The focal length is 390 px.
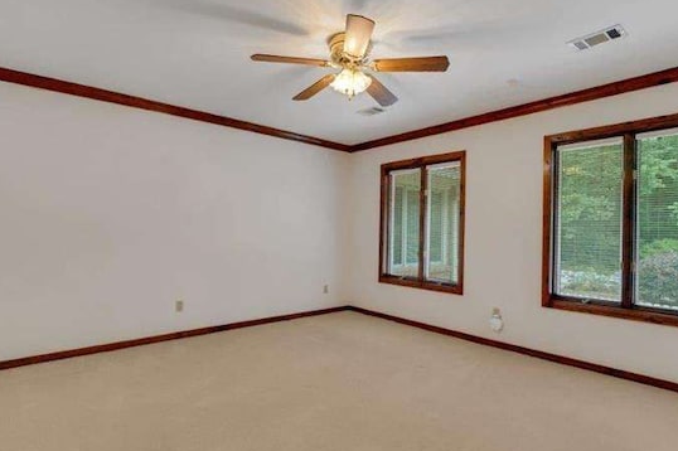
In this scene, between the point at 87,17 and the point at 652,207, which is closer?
the point at 87,17

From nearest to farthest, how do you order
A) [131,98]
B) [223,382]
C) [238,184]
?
[223,382], [131,98], [238,184]

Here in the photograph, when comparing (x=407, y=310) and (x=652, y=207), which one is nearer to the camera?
(x=652, y=207)

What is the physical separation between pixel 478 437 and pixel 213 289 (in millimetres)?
3401

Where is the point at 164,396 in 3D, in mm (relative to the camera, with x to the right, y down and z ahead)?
(-1259, 1241, 2919)

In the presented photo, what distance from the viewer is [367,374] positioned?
11.0ft

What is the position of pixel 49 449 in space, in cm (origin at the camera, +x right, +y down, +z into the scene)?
(-158, 123, 224)

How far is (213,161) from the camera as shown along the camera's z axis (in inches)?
188

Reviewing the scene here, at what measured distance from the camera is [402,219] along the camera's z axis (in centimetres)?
557

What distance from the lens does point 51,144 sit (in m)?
3.79

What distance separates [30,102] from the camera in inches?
146

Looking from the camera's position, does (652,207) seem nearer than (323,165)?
Yes

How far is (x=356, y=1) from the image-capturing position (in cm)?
230

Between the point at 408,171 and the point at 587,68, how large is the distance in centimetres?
260

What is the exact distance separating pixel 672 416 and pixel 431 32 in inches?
121

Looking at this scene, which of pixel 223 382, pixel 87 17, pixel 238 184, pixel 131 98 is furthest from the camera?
pixel 238 184

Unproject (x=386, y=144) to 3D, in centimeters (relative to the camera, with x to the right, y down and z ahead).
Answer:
(68, -115, 557)

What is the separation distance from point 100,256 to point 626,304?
16.2 feet

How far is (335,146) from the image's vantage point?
234 inches

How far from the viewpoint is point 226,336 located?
14.9 feet

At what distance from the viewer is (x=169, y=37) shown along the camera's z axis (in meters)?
2.84

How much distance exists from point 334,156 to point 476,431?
440 cm

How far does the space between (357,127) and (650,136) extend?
10.1 feet
